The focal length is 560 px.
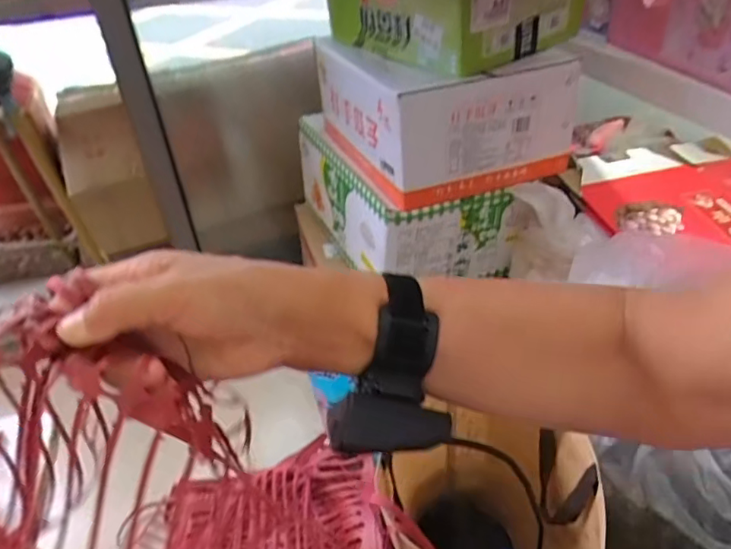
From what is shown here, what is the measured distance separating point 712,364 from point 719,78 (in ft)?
1.859

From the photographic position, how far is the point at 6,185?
5.515 ft

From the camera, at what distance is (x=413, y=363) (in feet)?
1.072

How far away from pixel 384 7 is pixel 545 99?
271mm

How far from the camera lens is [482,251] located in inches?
37.40

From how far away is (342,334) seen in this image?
1.046 ft

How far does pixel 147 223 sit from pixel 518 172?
1.039 metres

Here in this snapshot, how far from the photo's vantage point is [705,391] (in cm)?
29.0

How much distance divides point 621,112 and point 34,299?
104.4cm

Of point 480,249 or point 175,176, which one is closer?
point 480,249

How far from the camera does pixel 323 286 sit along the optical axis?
1.013 ft

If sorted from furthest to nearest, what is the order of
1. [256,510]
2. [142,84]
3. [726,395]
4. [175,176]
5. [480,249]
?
[175,176]
[142,84]
[480,249]
[256,510]
[726,395]

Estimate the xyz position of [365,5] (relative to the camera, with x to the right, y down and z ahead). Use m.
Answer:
(-0.001, -0.412, 0.865)

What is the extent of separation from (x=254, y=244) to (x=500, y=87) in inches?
32.36

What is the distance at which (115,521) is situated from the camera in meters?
0.914

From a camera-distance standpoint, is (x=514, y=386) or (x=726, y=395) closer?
(x=726, y=395)

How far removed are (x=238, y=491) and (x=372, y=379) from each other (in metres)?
0.638

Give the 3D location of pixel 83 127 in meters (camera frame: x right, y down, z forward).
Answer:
(-0.760, -0.397, 1.524)

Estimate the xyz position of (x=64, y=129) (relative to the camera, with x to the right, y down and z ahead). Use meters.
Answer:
(-0.831, -0.399, 1.557)

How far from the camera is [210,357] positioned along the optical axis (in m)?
0.324

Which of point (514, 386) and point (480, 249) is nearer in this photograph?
point (514, 386)

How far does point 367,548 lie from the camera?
0.713 meters

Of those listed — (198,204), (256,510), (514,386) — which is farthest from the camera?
(198,204)
